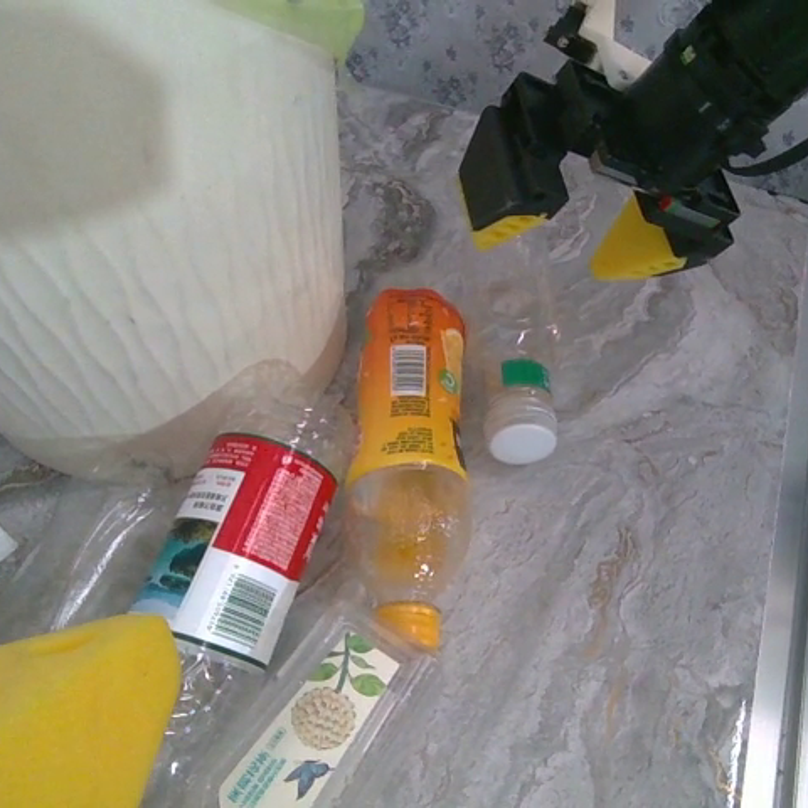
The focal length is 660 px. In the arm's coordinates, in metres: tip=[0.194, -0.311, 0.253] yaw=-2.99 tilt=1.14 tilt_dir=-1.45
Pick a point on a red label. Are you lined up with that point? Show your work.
Red label: at (244, 539)
Going straight down, the gripper lands: below the picture
Gap right in the picture ≈ -0.100 m
Gap up in the picture ≈ 0.101 m
Picture right, in the arm's axes = (cos(yaw), sin(yaw)) = (cos(-2.99), sin(-2.99)) = (-0.989, -0.151)
Picture up, in the arm's axes = (-sin(yaw), cos(yaw)) = (0.151, -0.989)
Move = gap right × picture right + gap up × picture up = -0.100 × (-0.989, -0.151) + 0.101 × (0.151, -0.989) = (0.114, -0.085) m
Target = tip + move = (0.194, -0.311) + (0.114, -0.085) = (0.308, -0.396) m
Length of the move = √(0.114² + (-0.085)²) = 0.142 m
Lined up (within 0.02 m)? 0.142 ≥ 0.02, so no
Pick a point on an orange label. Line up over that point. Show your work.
Orange label: at (403, 455)
Going straight down, the gripper lands: below the picture
Gap right in the picture ≈ -0.038 m
Gap up in the picture ≈ 0.151 m
Picture right, in the arm's axes = (cos(yaw), sin(yaw)) = (cos(-2.99), sin(-2.99)) = (-0.989, -0.151)
Picture up, in the arm's axes = (-sin(yaw), cos(yaw)) = (0.151, -0.989)
Move = gap right × picture right + gap up × picture up = -0.038 × (-0.989, -0.151) + 0.151 × (0.151, -0.989) = (0.060, -0.144) m
Target = tip + move = (0.194, -0.311) + (0.060, -0.144) = (0.254, -0.455) m
Length of the move = √(0.060² + (-0.144)²) = 0.156 m
Lined up before moving (within 0.02 m)? 0.156 ≥ 0.02, so no
